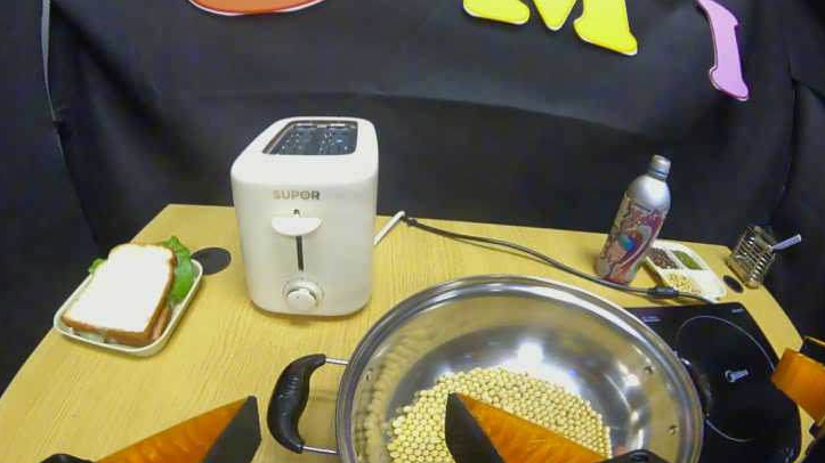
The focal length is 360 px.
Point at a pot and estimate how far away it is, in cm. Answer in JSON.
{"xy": [523, 323], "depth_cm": 27.4}
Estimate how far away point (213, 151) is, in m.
0.532
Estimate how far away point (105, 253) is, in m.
0.614
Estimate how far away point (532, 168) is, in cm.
57.1
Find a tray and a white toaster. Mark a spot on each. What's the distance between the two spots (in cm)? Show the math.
Tray: pixel (121, 349), depth ≈ 25.3 cm
White toaster: pixel (304, 172), depth ≈ 26.0 cm
Difference in the image plane ≈ 22.8 cm
Depth difference = 26.0 - 25.3 = 0.7 cm
Distance = √(difference in the image plane² + depth difference²) = √(22.8² + 0.7²) = 22.8 cm
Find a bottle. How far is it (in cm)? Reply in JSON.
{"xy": [649, 197], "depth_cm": 32.2}
